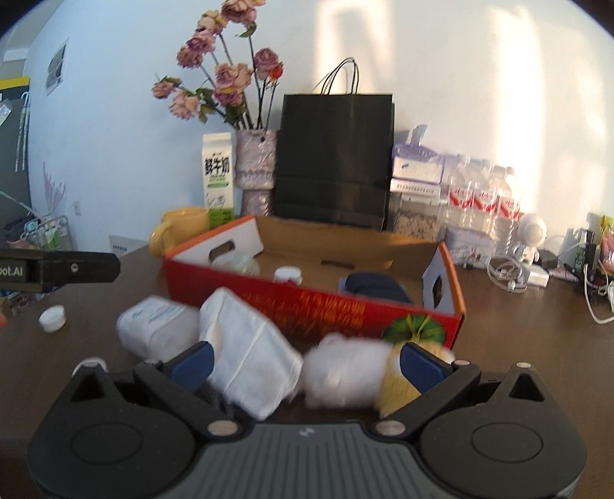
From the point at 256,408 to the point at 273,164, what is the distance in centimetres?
57.0

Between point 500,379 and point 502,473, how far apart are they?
47 mm

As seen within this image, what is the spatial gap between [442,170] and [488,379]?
0.52 metres

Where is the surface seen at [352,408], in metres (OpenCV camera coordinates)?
(0.036, 0.107, 0.215)

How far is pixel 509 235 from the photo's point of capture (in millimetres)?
548

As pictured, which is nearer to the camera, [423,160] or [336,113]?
[423,160]

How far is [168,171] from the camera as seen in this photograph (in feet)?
2.88

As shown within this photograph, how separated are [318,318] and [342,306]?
27 mm

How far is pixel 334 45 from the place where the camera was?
54.7 cm

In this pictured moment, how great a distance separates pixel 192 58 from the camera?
0.49 metres

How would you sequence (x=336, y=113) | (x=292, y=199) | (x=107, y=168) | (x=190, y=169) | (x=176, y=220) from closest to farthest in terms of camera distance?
(x=176, y=220) → (x=336, y=113) → (x=292, y=199) → (x=190, y=169) → (x=107, y=168)

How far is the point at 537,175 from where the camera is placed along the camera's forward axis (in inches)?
19.49

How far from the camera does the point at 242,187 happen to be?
655mm

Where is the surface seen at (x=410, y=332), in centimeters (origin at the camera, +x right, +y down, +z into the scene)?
(8.9, 4.8, 23.5)

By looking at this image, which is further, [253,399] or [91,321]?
[91,321]

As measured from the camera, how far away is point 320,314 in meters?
0.26

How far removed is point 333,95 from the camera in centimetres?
52.5

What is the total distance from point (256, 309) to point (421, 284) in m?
0.27

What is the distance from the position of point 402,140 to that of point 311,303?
21.02 inches

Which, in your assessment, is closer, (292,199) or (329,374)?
(329,374)

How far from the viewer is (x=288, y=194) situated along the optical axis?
640mm

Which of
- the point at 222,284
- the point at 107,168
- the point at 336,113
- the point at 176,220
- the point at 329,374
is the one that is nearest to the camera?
the point at 329,374

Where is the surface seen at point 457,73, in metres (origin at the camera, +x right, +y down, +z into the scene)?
(0.352, -0.480, 0.477)
